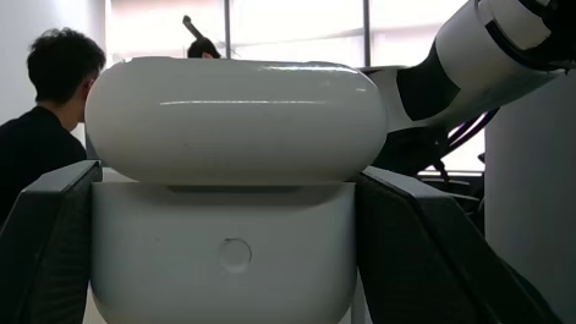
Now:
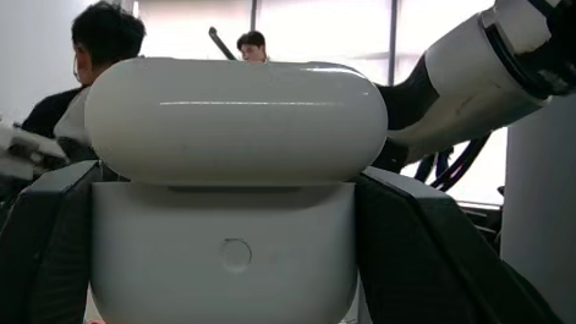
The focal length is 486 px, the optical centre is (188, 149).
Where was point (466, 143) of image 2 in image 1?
moved
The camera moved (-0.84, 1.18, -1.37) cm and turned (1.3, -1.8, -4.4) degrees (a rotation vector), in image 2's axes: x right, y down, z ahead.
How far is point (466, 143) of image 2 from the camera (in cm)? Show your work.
Match in image 1: it moved, so can't triangulate
Depth ≈ 32.4 cm
